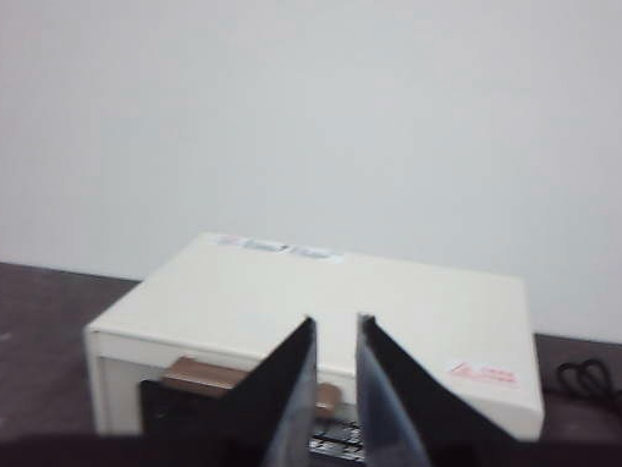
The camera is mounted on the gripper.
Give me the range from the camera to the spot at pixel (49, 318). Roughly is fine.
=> approximately 83cm
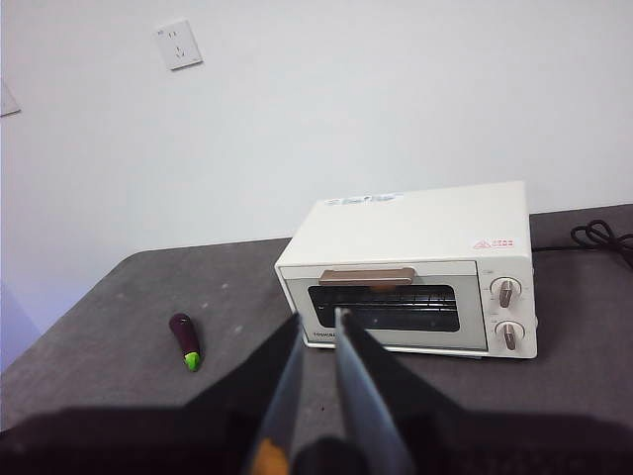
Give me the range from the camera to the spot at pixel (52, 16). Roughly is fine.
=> approximately 99cm
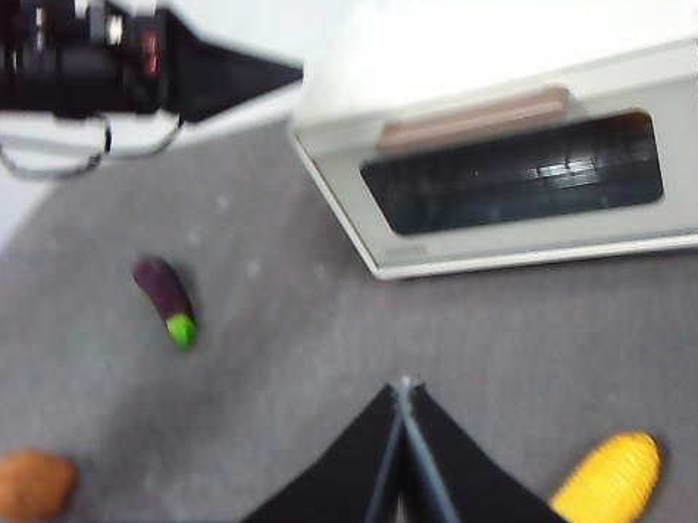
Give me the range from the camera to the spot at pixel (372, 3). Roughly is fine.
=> approximately 62cm
